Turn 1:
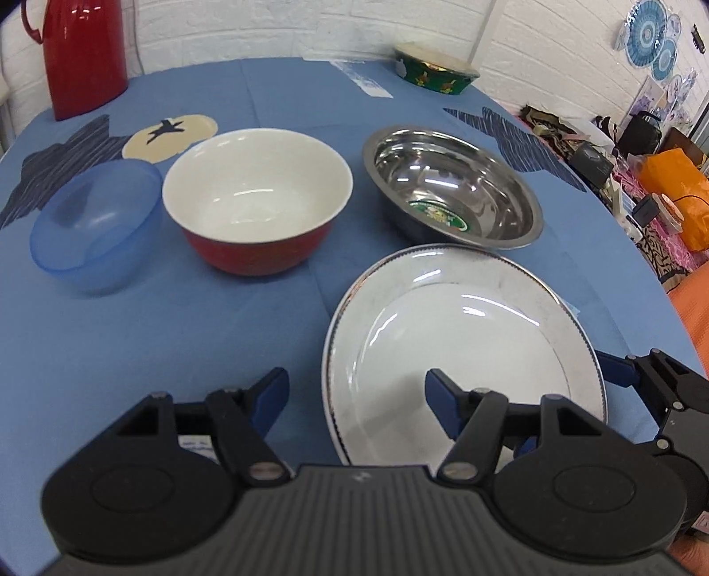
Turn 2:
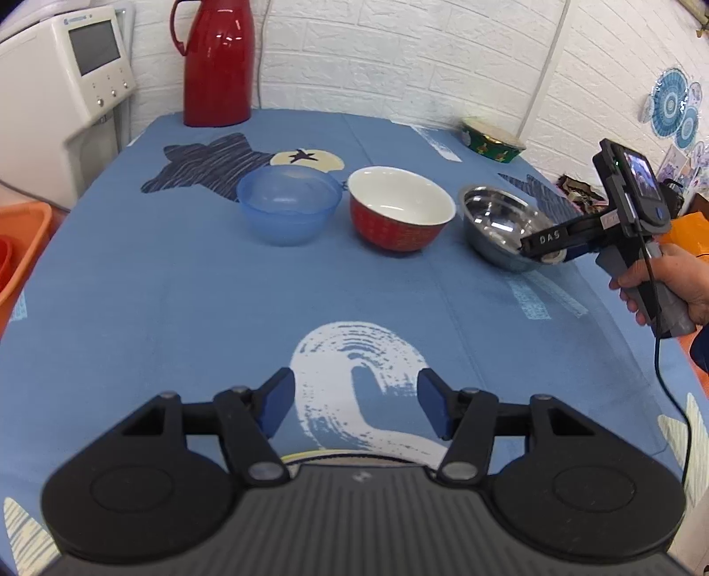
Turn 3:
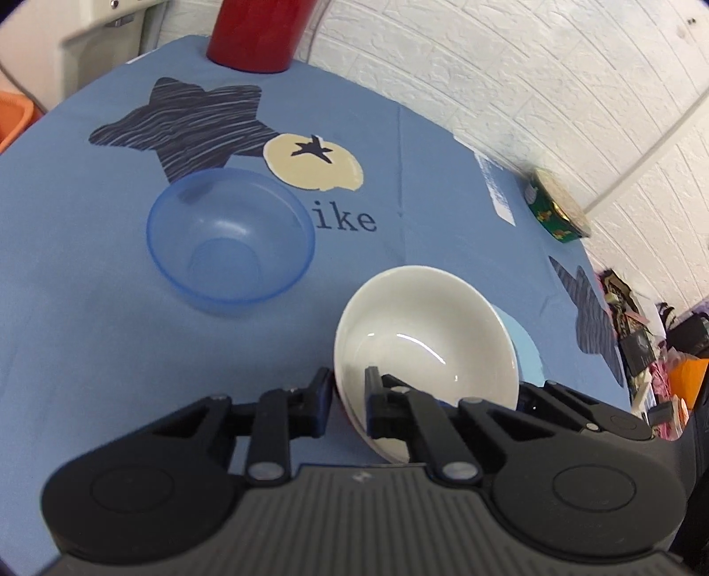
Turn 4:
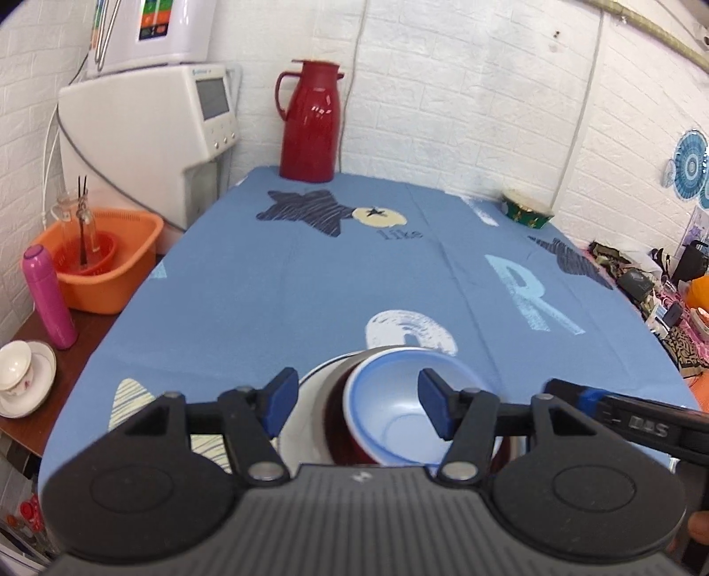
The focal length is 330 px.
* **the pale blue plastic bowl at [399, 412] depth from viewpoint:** 23.2 cm
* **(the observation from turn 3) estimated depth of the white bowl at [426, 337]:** 19.1 cm
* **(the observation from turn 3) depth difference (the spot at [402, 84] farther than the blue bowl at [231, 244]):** 25.8 cm
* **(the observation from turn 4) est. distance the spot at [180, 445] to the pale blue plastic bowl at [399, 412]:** 19.1 cm
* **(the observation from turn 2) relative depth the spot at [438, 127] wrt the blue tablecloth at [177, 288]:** 47.8 cm
